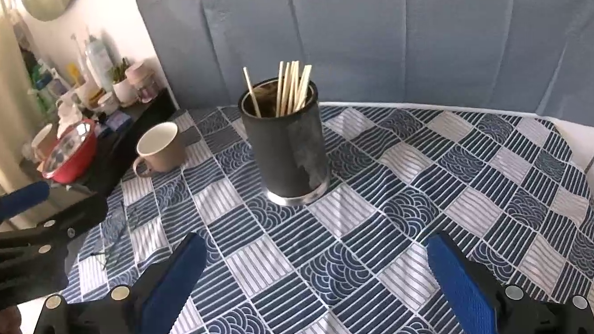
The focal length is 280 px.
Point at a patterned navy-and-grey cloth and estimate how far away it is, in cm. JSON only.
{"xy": [318, 321], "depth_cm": 29.7}
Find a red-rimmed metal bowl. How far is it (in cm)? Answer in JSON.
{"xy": [76, 149], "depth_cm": 41.6}
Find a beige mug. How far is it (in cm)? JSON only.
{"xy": [161, 149], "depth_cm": 47.2}
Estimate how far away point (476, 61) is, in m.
0.46
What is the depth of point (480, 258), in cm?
32.0
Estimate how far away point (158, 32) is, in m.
0.55
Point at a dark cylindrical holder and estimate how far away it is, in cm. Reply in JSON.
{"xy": [288, 145], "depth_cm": 35.6}
